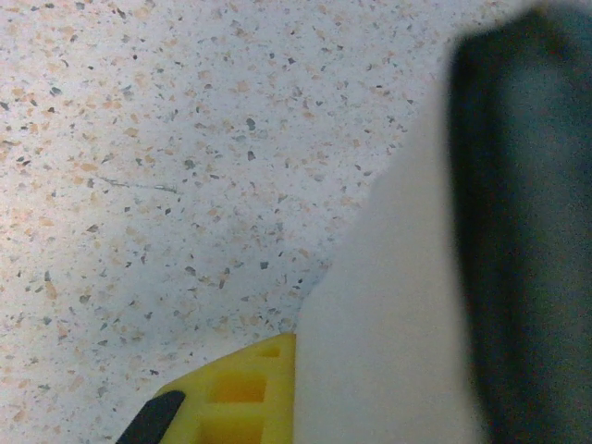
Work out how far the surface at (585, 100) is from the surface at (224, 251). No need to be exact.
Answer:
17 cm.
Work out how far the surface at (78, 333) is from the surface at (357, 249). No need to be exact.
Answer:
10 cm.
Work out how far the surface at (62, 80) is from the surface at (513, 71). No need to be exact.
Answer:
18 cm.
Quick one: depth of the surface at (78, 333)? No need to be exact.
Answer:
12 cm.
Tell me how far into the scene the surface at (585, 100) sits, measured from the camera. No need to be exact.
Answer:
15 cm.
Tell me which of the surface at (240, 193) and the surface at (513, 71) is more distant from the lens.
Answer:
The surface at (513, 71).
how far away is the surface at (357, 249) from the camera in this shot
No need to be exact.
Answer:
14 cm.
